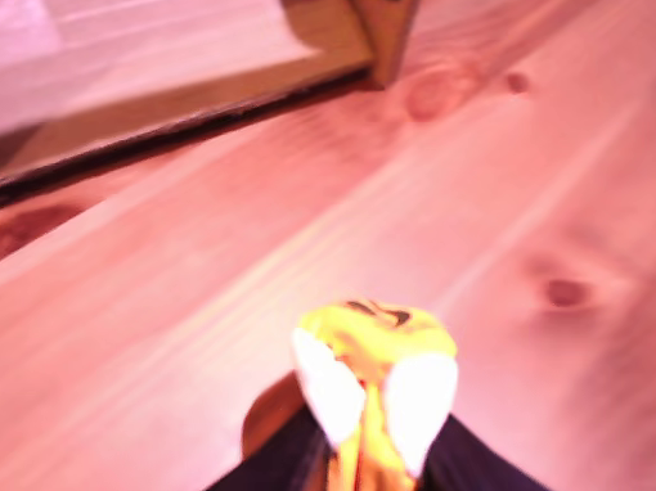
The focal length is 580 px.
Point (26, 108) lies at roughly 180mm from the camera.
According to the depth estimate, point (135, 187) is 185mm from the camera.
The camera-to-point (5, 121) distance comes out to 177mm.
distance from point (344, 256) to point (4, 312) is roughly 95mm
